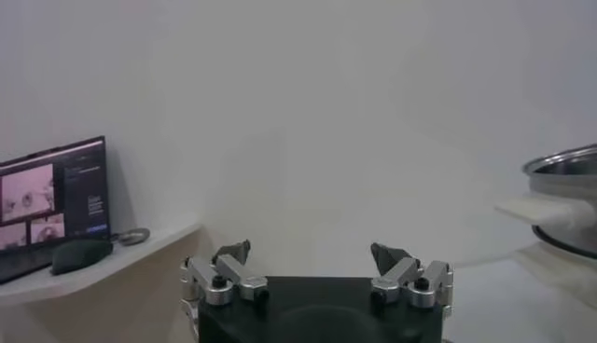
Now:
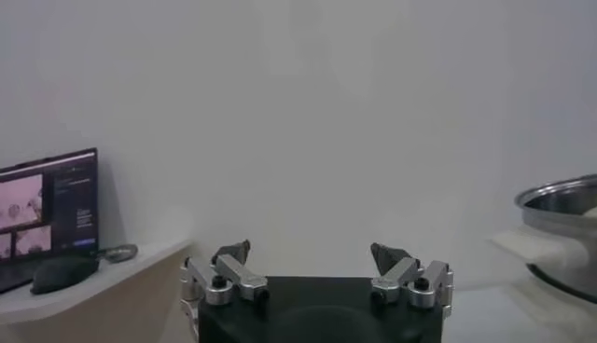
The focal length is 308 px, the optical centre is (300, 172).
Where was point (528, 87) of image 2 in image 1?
[534, 59]
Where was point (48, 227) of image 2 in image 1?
[61, 215]
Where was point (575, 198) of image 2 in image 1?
[584, 167]
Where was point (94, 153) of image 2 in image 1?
[102, 141]
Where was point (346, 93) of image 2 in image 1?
[350, 73]
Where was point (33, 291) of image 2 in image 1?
[52, 272]
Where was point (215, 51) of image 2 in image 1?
[218, 35]
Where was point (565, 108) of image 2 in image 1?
[573, 80]
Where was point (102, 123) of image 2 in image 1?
[108, 111]
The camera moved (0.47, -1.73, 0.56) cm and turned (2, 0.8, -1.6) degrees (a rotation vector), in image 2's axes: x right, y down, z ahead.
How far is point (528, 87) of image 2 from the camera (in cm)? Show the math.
Same point in image 1: (534, 59)
Lens distortion: small
Corrected for the turn = (534, 59) rotated by (-2, -0.8, 1.6) degrees = (527, 78)
Parallax in y = 78 - 87 = -9 px, too small to triangulate
Depth by eye ~ 59.7 cm
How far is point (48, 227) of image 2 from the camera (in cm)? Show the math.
Same point in image 1: (61, 215)
Lens distortion: small
Corrected for the turn = (61, 215) rotated by (-2, -0.8, 1.6) degrees = (51, 220)
Parallax in y = 220 - 227 = -7 px, too small to triangulate
Depth by eye ~ 71.7 cm
